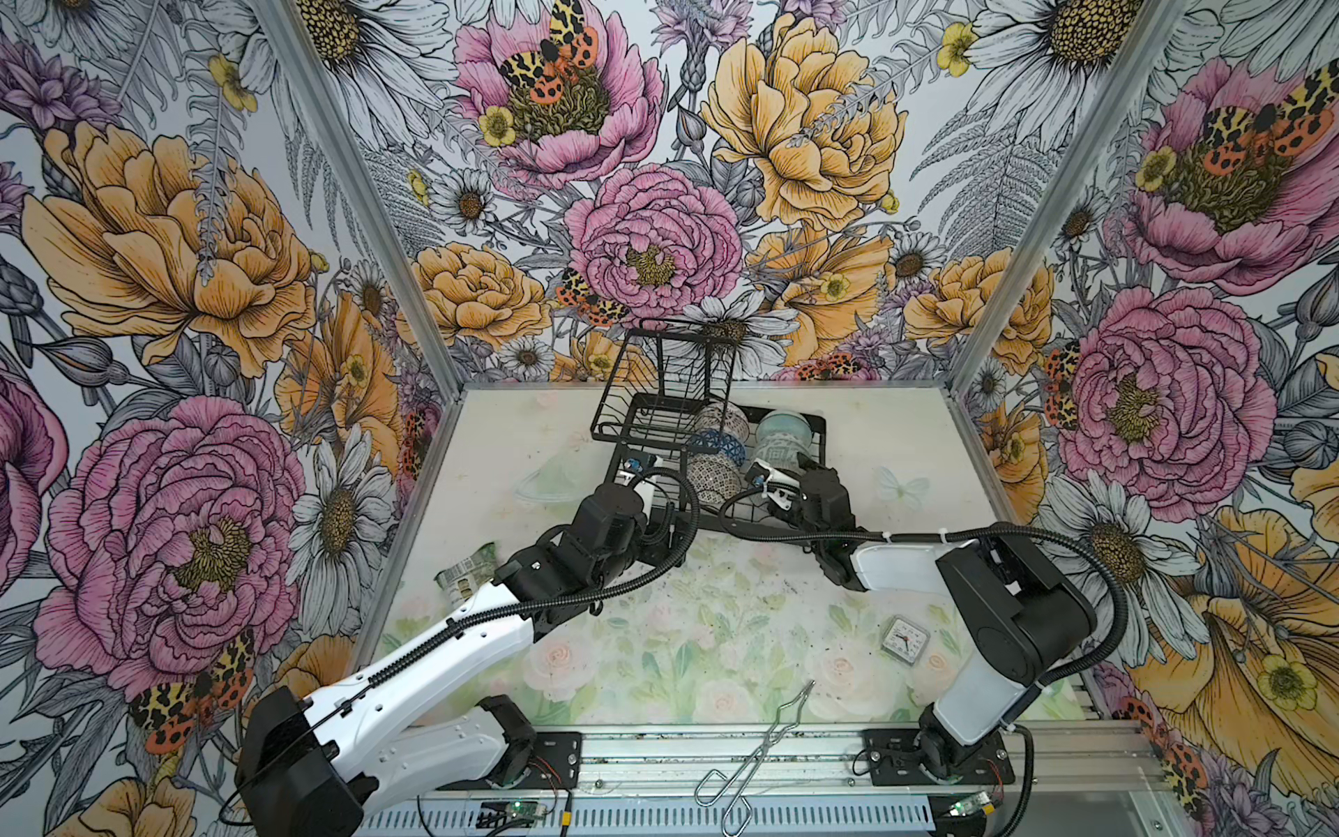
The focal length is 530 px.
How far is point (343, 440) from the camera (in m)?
0.88
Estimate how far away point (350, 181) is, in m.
0.87
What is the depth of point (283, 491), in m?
0.75
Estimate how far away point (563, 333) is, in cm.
117.0
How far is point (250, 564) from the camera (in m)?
0.69
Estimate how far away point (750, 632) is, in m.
0.88
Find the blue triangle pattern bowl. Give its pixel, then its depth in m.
(730, 448), 1.071 m
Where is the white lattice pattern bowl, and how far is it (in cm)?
(728, 419), 111.8 cm
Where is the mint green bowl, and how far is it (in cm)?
(783, 423), 107.0 cm
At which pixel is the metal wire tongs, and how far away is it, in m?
(715, 787), 0.735 m
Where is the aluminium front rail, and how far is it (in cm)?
(821, 783), 74.7 cm
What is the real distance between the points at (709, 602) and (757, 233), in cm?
67.7
